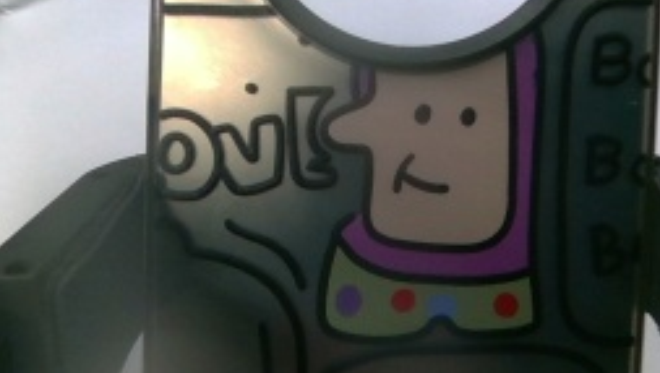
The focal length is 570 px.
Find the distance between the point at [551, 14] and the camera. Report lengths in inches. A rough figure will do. roughly 3 in
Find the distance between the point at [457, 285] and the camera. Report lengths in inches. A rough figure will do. roughly 3 in
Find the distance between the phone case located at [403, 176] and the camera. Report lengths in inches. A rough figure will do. roughly 3 in
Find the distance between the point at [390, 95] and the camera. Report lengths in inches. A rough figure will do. roughly 3 in
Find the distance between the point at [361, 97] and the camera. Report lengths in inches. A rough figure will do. roughly 3 in
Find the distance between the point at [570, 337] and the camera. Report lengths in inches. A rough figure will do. roughly 3 in
